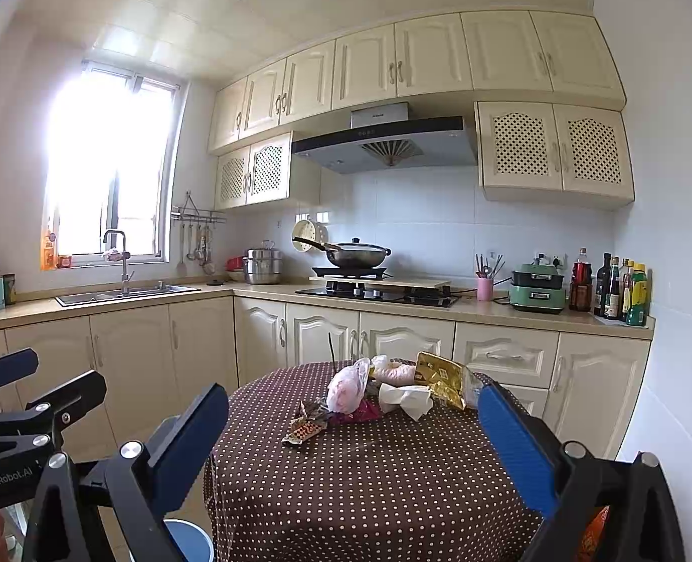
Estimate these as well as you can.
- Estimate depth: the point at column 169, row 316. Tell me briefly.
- The z-distance from the camera to the point at column 169, row 316 is 132.8 cm.
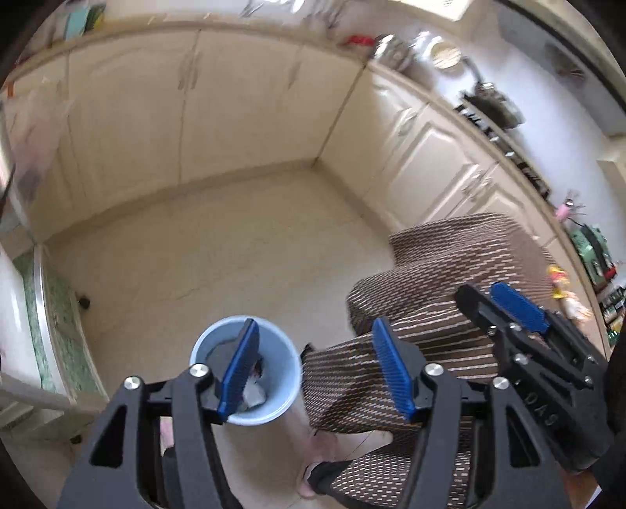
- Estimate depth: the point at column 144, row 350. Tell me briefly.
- The z-distance from the camera to the point at column 144, row 350 is 58.1 cm.
